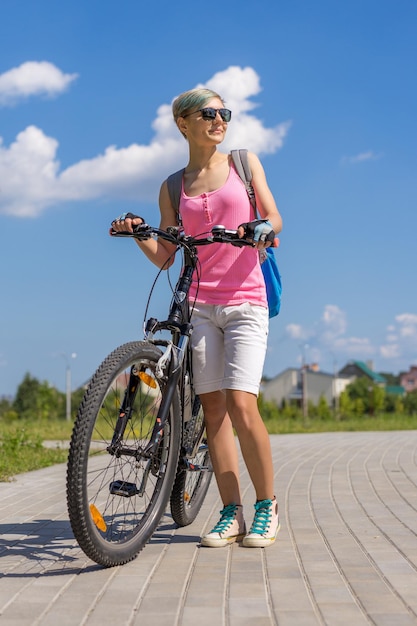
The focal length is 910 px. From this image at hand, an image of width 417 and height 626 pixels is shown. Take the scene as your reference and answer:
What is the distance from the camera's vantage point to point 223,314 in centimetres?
455

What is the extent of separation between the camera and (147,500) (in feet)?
14.3

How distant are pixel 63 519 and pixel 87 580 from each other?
1.85m

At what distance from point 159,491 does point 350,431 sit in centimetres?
1375

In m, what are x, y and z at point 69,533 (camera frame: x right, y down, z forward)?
(-0.76, 1.20, 4.97)

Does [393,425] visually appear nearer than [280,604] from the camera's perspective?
No

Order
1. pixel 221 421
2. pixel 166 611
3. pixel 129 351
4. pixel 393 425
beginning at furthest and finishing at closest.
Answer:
pixel 393 425
pixel 221 421
pixel 129 351
pixel 166 611

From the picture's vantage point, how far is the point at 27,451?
10.4 metres

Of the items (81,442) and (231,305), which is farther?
(231,305)

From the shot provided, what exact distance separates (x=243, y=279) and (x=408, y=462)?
17.7ft

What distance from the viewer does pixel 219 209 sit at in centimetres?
457

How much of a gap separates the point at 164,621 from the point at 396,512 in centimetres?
291

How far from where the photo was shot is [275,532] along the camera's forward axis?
4.54 meters

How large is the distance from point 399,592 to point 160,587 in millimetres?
926

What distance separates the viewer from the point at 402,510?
5.77 meters

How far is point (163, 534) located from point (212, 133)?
211 centimetres

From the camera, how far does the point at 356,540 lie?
4.65m

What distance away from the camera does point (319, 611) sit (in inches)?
127

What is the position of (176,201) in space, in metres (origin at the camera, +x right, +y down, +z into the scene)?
(-0.17, -0.58, 4.75)

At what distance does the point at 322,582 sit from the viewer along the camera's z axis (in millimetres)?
3676

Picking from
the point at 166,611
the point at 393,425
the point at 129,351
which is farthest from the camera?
the point at 393,425

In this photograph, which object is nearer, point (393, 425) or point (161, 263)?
point (161, 263)

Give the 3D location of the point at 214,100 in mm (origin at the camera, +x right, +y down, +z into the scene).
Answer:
(30, -1059, 4555)
